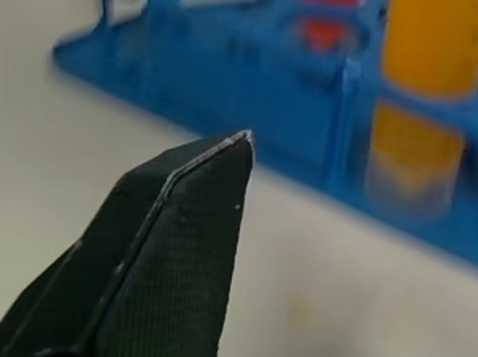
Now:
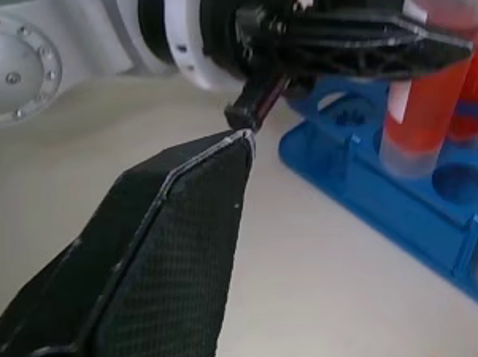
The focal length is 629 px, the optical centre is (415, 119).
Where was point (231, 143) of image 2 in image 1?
on the gripper
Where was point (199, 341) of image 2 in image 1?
on the gripper
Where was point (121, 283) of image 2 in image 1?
on the gripper
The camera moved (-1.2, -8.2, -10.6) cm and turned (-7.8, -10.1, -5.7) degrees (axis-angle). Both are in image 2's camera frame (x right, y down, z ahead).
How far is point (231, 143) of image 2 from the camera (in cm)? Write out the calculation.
In image 1: it moves with the camera, so can't triangulate
Depth by eye ≈ 8.8 cm
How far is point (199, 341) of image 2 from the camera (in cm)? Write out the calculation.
In image 1: it moves with the camera, so can't triangulate
Depth by eye ≈ 7.6 cm
